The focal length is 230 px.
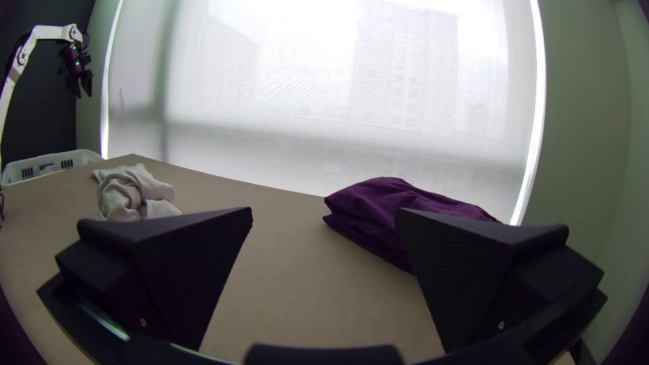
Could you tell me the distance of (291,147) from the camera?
65.5 cm

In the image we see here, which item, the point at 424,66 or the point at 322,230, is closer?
the point at 322,230

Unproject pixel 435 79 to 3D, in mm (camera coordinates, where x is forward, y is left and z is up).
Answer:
(560, -299, 206)

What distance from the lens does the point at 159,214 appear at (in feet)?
0.967

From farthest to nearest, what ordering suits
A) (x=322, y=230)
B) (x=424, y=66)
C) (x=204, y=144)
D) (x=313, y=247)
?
1. (x=204, y=144)
2. (x=424, y=66)
3. (x=322, y=230)
4. (x=313, y=247)

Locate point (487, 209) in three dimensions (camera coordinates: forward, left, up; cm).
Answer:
(59.0, -51.2, -17.2)

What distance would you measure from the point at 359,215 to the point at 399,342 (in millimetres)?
224

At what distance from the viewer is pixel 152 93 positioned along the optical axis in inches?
28.23

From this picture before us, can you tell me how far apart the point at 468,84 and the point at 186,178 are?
0.841m

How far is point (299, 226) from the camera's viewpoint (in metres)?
0.415

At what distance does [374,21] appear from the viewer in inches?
22.01

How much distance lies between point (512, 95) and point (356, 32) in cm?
51.0

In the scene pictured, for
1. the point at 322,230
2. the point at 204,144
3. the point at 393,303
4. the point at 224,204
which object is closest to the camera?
the point at 393,303

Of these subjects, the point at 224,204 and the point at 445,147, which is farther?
the point at 445,147

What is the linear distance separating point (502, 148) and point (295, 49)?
68.3cm

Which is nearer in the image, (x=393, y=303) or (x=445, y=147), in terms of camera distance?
(x=393, y=303)

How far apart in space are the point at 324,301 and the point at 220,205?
0.319 meters

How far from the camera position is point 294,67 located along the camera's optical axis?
2.025 feet

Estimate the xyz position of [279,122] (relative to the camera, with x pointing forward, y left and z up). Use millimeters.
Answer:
(649, 130, 91)

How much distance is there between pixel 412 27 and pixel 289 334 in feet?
2.309

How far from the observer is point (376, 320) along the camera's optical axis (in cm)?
20.6

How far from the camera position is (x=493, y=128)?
550 mm

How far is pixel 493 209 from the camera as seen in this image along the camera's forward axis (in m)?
0.587
